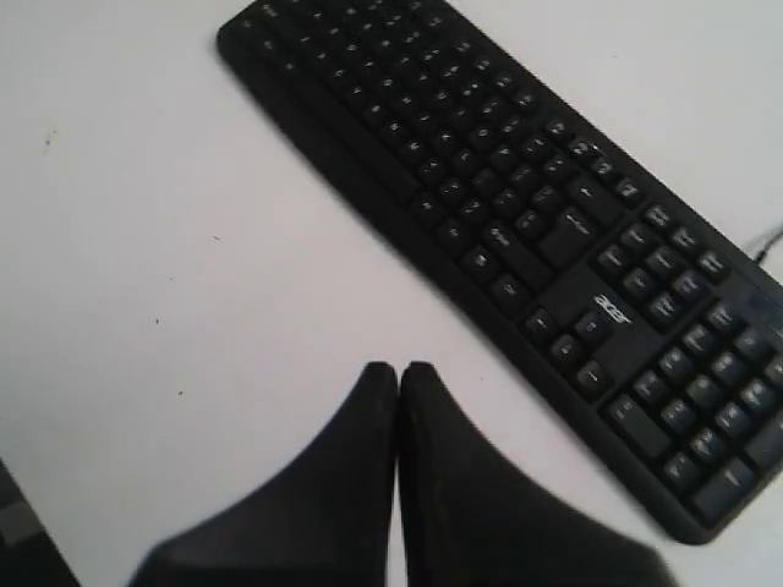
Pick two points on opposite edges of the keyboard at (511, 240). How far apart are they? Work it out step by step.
True span ≈ 14.0 cm
Edges: (451, 299), (612, 143)
Apparent span = √((612 − 451)² + (299 − 143)²) = 224 px
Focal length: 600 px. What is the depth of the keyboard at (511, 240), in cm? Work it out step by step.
Depth = focal length × true span ÷ apparent span = 600 × 14.0 ÷ 224 = 37.5 cm
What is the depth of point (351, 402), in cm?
9.7
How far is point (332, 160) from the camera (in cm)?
39.1
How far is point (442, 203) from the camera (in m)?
0.376
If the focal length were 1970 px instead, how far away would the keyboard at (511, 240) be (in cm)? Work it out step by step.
Depth = focal length × true span ÷ apparent span = 1970 × 14.0 ÷ 224 = 123.1 cm
